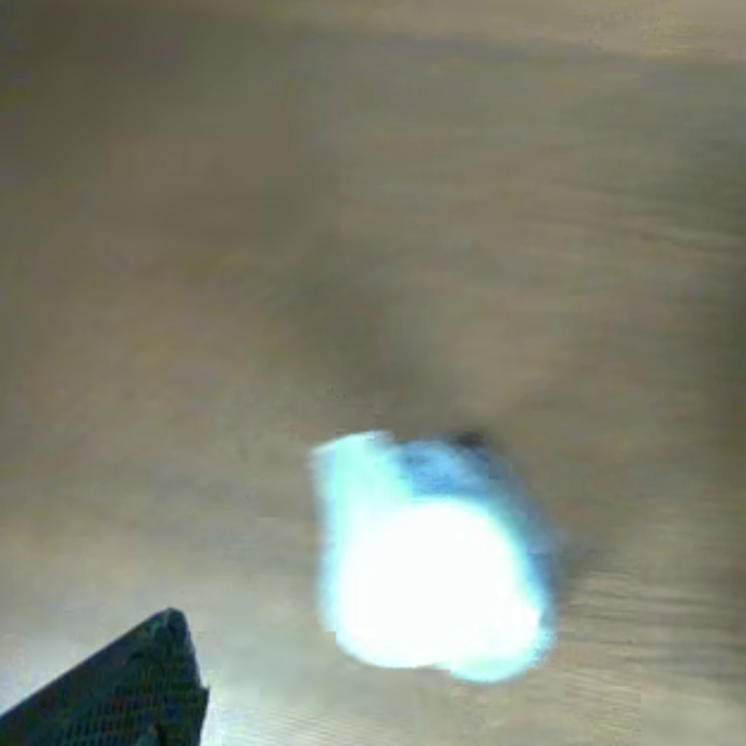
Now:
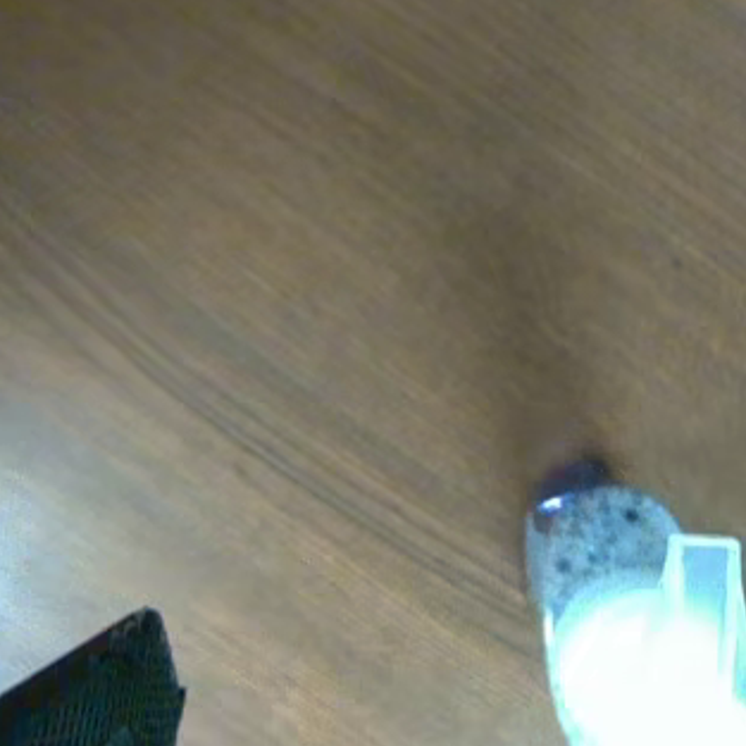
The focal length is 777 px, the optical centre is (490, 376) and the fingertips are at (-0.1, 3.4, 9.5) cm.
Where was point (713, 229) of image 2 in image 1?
[487, 213]
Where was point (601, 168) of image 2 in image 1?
[378, 208]
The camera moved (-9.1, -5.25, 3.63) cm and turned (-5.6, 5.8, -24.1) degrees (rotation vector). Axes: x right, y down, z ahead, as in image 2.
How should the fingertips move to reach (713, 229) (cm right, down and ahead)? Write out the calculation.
Match in image 1: (487, 213)
Lens distortion: small
Without the rotation = (487, 213) rotated by (5.6, -5.8, 24.1) degrees = (494, 131)
Parallax in x = 494 - 713 = -219 px
Pixels from centre = 494 - 490 = 4 px
Depth = (focal length * move right - pixels from centre * move ahead) / parallax = (777 * (-9.1) - 4 * 3.63) / (-219) = (-7070.7 - 14.52) / (-219) = -7085.22 / (-219) = 32.4 cm
Right of the camera = (x - centre x) * depth / focal length = (713 - 490) * 32.4 / 777 = 9.3 cm
Down from the camera = (y - centre y) * depth / focal length = (229 - 376) * 32.4 / 777 = -6.1 cm
From the fingertips = (right, down, depth) - fingertips = (9.3, -6.1, 32.4) - (-0.1, 3.4, 9.5) = (9.4, -9.5, 22.9) cm
Would closing now pinch that exact spot? no
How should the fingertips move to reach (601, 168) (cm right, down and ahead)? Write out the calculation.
Match in image 1: (378, 208)
Lens distortion: small
Without the rotation = (378, 208) rotated by (5.6, -5.8, 24.1) degrees = (393, 76)
Parallax in x = 393 - 601 = -208 px
Pixels from centre = 393 - 490 = -97 px
Depth = (focal length * move right - pixels from centre * move ahead) / parallax = (777 * (-9.1) - (-97) * 3.63) / (-208) = (-7070.7 - (-352.11)) / (-208) = -6718.59 / (-208) = 32.3 cm
Right of the camera = (x - centre x) * depth / focal length = (601 - 490) * 32.3 / 777 = 4.6 cm
Down from the camera = (y - centre y) * depth / focal length = (168 - 376) * 32.3 / 777 = -8.6 cm
From the fingertips = (right, down, depth) - fingertips = (4.6, -8.6, 32.3) - (-0.1, 3.4, 9.5) = (4.7, -12.0, 22.8) cm
Would closing now pinch that exact spot? no
